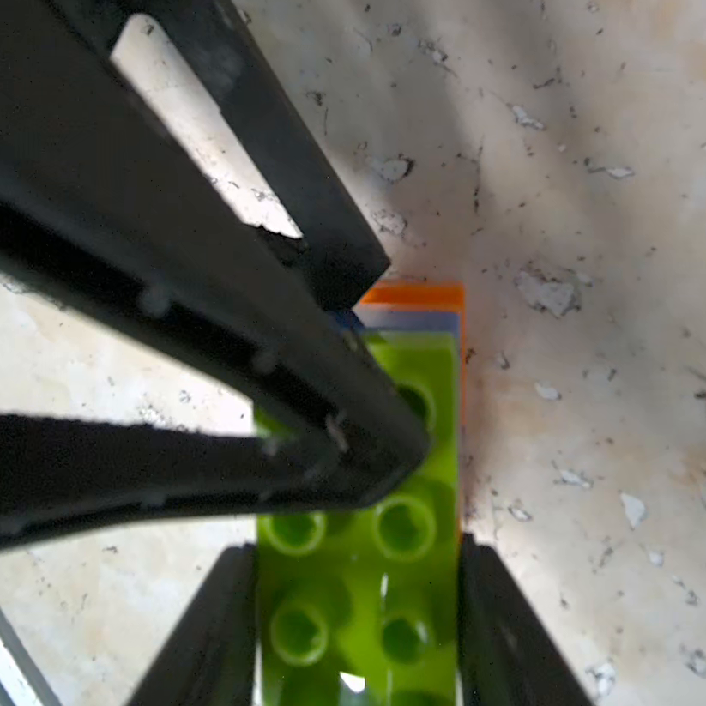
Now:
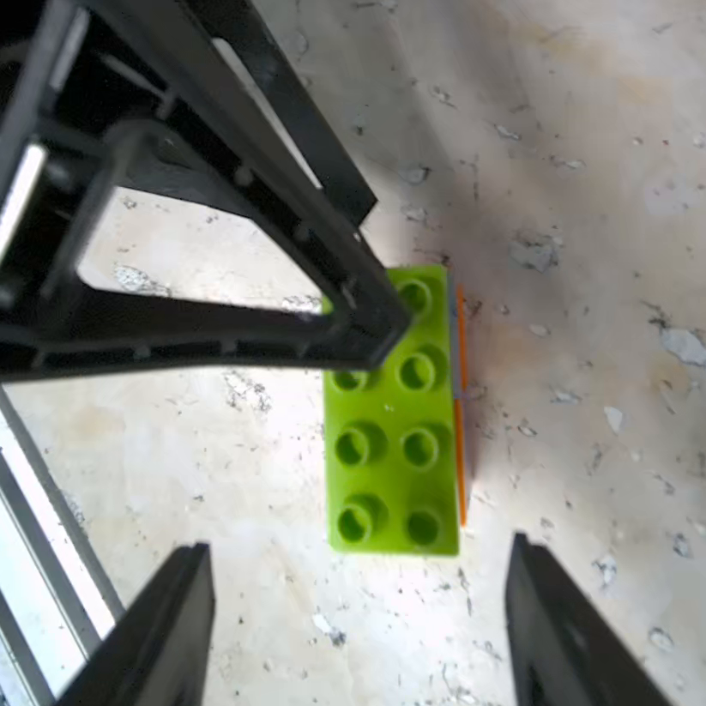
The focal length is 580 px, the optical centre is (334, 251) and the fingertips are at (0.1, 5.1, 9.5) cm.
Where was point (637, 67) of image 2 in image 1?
out of view
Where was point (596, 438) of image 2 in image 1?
[607, 531]
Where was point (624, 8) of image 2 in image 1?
out of view
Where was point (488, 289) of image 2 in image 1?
[484, 333]
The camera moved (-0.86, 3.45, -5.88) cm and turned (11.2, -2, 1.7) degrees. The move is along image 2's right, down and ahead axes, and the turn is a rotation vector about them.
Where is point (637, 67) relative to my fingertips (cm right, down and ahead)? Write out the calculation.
Same point in image 1: out of view, so can't triangulate
Depth: about 19.1 cm
Right of the camera: about 9.9 cm
Down from the camera: about -5.6 cm
From the fingertips = (right, down, depth) - fingertips = (9.9, -5.6, 19.1) - (0.1, 5.1, 9.5) = (9.8, -10.7, 9.6) cm
Between the fingers? no
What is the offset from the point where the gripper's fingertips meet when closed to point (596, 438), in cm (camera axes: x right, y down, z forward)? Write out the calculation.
Same point in image 1: (607, 531)
Lens distortion: small
With the camera's turn undone = (607, 531) rotated by (-11.2, 2, -1.7) degrees = (680, 685)
Parallax in y = 685 - 438 = 247 px
Pixels from centre = 685 - 251 = 434 px
Depth = (focal length * move down - pixels from centre * move ahead) / parallax = (580 * 3.45 - 434 * (-5.88)) / 247 = (2001 - (-2551.92)) / 247 = 4552.92 / 247 = 18.4 cm
Right of the camera: about 8.3 cm
Down from the camera: about 5.6 cm
From the fingertips = (right, down, depth) - fingertips = (8.3, 5.6, 18.4) - (0.1, 5.1, 9.5) = (8.2, 0.5, 8.9) cm
Between the fingers? no
